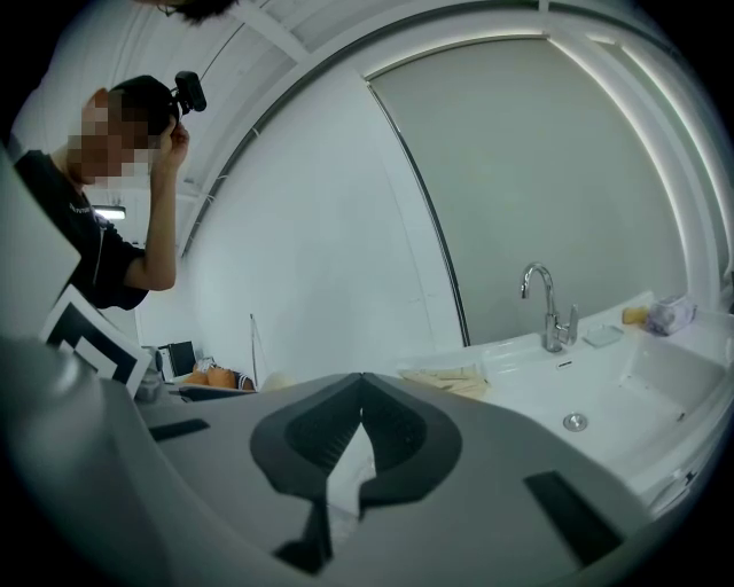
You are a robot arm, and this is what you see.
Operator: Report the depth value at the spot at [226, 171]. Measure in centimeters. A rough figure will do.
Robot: 143 centimeters
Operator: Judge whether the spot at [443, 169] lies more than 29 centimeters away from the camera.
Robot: Yes
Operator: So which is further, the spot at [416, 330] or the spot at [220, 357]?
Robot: The spot at [220, 357]
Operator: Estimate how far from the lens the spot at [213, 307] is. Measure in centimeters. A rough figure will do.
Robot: 157 centimeters
